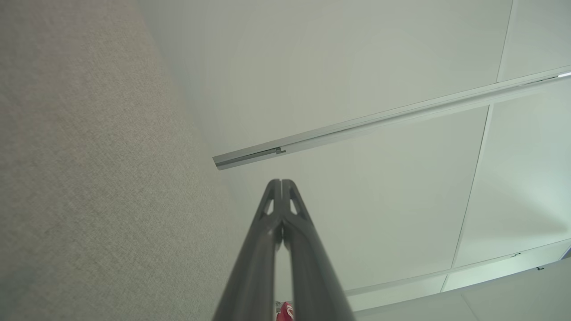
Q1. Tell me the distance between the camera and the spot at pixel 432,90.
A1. ~0.718 m

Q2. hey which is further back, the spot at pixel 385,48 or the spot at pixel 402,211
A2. the spot at pixel 402,211

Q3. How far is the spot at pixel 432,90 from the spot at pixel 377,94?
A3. ~0.191 m

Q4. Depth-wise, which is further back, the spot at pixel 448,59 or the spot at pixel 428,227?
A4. the spot at pixel 428,227

